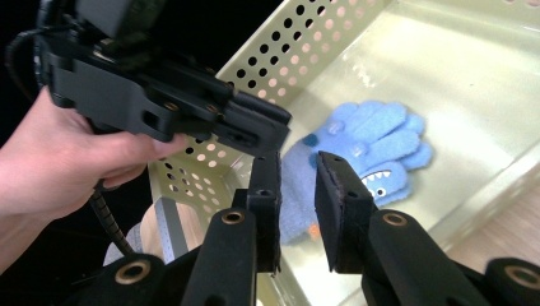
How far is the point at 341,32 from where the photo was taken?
0.27 metres

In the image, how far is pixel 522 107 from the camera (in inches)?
6.77

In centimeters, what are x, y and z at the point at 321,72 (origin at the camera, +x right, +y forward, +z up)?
(5.4, 28.8, 8.4)

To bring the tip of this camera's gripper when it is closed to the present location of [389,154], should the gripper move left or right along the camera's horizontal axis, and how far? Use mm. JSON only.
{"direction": "right", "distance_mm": 75}

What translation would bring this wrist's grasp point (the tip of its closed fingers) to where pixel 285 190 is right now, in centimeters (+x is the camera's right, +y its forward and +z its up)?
(0.4, 10.6, -2.3)

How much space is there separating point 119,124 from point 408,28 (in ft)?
0.82

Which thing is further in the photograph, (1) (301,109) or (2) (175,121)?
(1) (301,109)

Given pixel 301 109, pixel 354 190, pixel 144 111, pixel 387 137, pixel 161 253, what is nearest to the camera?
pixel 354 190

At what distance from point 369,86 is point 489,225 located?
14.1cm

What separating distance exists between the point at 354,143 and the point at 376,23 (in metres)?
0.15

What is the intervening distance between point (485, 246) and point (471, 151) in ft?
0.20

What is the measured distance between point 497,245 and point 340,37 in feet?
0.70

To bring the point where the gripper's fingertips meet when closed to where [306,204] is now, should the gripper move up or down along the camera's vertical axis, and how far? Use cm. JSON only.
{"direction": "down", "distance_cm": 3.1}

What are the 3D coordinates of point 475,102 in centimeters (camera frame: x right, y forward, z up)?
(14.3, 19.0, 3.5)

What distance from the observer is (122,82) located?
0.444ft

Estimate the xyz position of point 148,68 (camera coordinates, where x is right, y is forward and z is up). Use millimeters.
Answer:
(-73, 167, 51)

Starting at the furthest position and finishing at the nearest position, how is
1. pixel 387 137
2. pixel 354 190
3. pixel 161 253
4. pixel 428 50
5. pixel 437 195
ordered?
1. pixel 161 253
2. pixel 428 50
3. pixel 387 137
4. pixel 437 195
5. pixel 354 190

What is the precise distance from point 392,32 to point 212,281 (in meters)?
0.28

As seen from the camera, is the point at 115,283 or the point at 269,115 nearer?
the point at 115,283

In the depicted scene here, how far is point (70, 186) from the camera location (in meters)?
0.16

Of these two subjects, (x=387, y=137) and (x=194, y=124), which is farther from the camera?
(x=387, y=137)

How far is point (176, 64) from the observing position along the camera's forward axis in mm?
189

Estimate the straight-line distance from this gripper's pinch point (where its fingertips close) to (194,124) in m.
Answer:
0.07

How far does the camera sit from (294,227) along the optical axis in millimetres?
199

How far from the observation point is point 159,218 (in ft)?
0.68

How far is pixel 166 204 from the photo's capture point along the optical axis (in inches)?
8.45

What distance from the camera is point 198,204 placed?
0.799 ft
